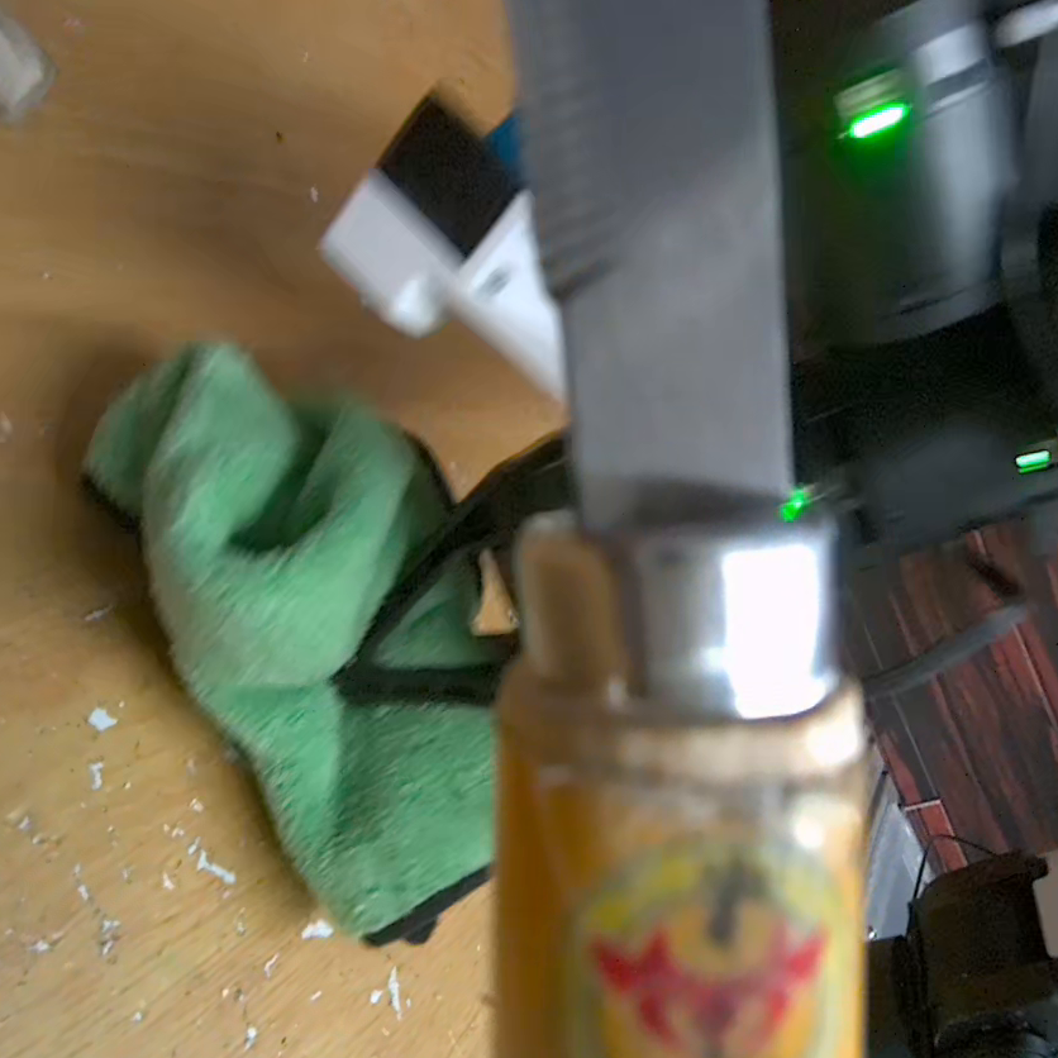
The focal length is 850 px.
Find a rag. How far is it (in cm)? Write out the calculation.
Pixel: (280, 503)
Endpoints: (203, 345), (456, 900)
Size in the image = √((456 − 203)² + (900 − 345)²) = 610 px
Real size ≈ 15.3 cm
Depth = focal length × real size / size in the image = 850 × 15.3 / 610 = 21.3 cm
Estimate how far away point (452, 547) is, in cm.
22.5
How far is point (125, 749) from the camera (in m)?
0.22
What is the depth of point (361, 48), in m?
0.42
